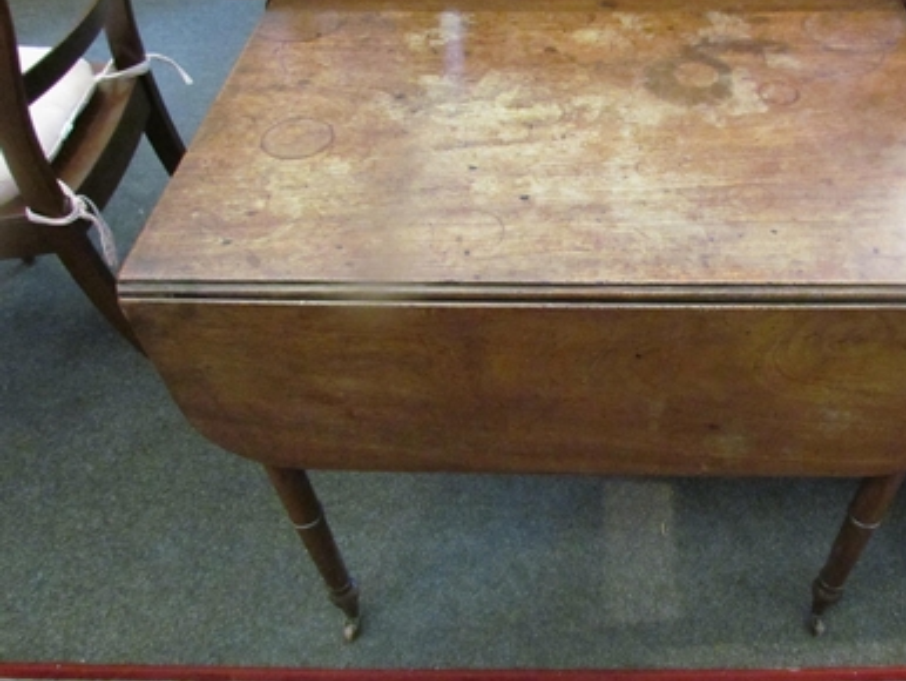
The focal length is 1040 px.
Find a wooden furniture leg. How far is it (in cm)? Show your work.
Location: (318, 541)
Edge pixels: (282, 468), (357, 635)
Apparent size = √((357 − 282)² + (635 − 468)²) = 183 px
True size ≈ 23.4 cm
Depth = focal length × true size / apparent size = 1040 × 23.4 / 183 = 133.0 cm
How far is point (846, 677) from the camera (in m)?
1.46
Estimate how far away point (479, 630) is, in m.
1.52
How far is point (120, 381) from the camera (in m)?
1.85
